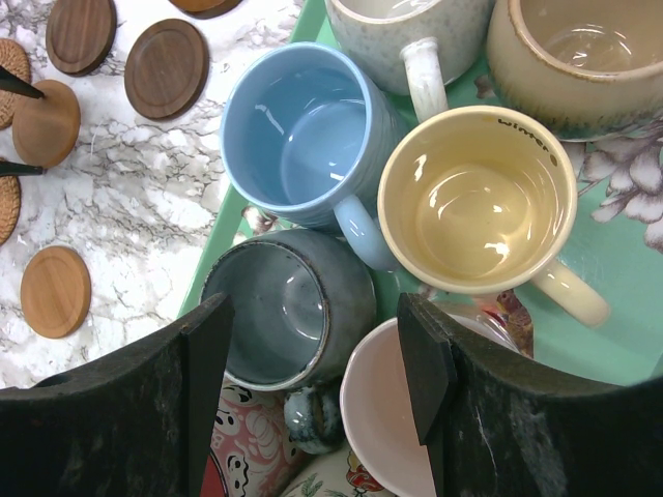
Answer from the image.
Distance from camera: which is greater, the blue cup at 301,136 or the pink cup at 388,425? blue cup
Using depth, how far is pixel 336,120 from the pink cup at 388,425 in m? 0.201
What depth does the camera see pixel 336,120 at in m? 0.290
Give me the range from the camera to the grey cup at 285,312. I need it in m. 0.294
